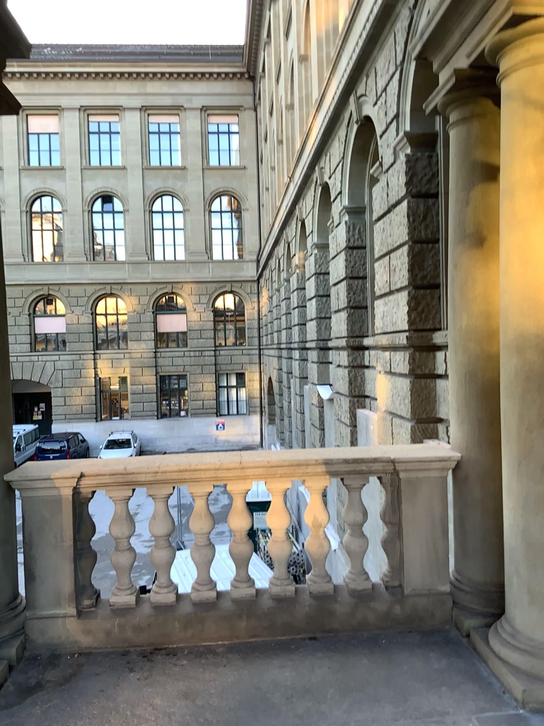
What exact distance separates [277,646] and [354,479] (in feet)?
3.26

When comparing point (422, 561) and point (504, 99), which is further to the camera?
point (422, 561)

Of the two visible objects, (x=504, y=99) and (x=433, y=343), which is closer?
(x=504, y=99)

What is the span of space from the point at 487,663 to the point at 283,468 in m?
1.39

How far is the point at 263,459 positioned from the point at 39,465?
4.18ft

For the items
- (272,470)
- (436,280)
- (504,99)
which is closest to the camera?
(504,99)

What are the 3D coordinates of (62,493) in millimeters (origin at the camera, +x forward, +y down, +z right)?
(3250, 747, -1127)

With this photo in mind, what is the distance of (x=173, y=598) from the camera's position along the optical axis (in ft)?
11.1

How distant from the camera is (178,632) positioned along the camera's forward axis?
3.30m

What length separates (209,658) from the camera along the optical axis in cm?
317

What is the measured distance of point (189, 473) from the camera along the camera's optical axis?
335cm

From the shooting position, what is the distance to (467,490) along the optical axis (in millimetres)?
3562

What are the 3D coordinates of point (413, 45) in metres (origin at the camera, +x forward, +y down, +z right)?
(3.72, -1.91, 0.88)

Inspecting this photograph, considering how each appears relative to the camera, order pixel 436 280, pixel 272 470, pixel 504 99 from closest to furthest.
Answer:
1. pixel 504 99
2. pixel 272 470
3. pixel 436 280

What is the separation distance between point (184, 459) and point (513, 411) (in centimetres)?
174

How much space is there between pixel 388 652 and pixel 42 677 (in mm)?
1765

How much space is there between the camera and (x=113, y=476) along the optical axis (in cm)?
332

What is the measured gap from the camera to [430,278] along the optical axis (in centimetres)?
364

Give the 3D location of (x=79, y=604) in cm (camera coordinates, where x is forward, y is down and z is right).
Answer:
(337, 139, -107)

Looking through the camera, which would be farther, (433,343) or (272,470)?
(433,343)

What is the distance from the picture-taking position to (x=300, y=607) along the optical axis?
3.42 metres

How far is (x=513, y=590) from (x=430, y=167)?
93.3 inches

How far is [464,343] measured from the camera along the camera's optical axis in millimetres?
3568
